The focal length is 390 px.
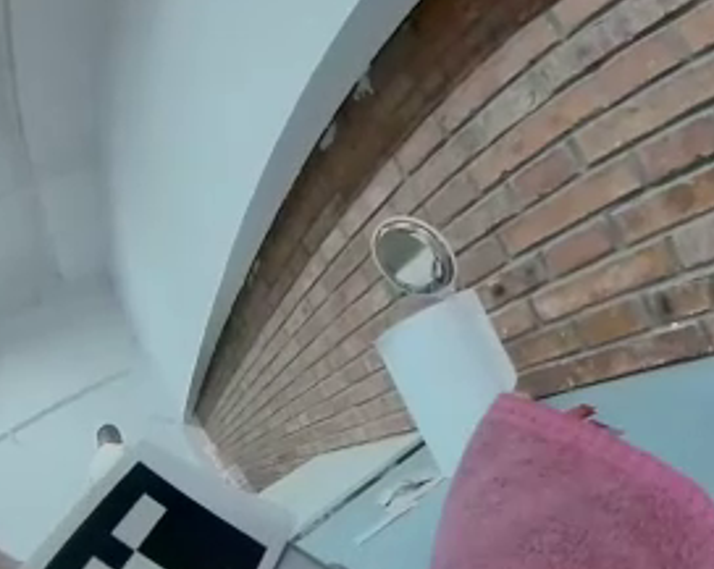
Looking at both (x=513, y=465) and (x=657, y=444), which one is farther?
(x=657, y=444)

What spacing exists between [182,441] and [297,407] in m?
2.539

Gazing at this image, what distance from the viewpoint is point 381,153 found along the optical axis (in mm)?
789

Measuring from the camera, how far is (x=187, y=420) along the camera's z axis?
3348 millimetres

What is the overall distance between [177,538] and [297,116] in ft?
2.537

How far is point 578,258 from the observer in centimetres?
51.3

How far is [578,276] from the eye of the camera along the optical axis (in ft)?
1.695

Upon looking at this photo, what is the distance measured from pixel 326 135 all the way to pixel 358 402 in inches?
26.75

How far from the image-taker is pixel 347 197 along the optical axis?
2.959ft

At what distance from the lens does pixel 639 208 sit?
43.5 cm

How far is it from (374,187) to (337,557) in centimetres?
66.6

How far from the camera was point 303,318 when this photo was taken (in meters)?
1.217

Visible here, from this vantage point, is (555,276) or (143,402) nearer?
(555,276)

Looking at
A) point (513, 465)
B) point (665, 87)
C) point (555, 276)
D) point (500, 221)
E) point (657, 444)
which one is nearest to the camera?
point (513, 465)

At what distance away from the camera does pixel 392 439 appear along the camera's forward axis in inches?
37.64

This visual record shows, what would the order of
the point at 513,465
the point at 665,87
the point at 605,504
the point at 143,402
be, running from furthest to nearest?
the point at 143,402 → the point at 665,87 → the point at 513,465 → the point at 605,504

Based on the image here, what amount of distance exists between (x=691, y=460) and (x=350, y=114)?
818mm

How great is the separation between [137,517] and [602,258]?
0.559 meters

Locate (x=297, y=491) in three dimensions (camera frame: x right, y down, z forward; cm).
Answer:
(-17.5, 51.5, 94.5)

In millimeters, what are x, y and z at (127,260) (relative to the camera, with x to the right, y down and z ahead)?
(-1509, -222, 2682)

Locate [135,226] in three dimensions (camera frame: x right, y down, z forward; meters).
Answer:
(-1.143, -0.343, 2.129)

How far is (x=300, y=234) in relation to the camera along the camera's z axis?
3.605ft

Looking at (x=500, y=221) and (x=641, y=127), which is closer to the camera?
(x=641, y=127)
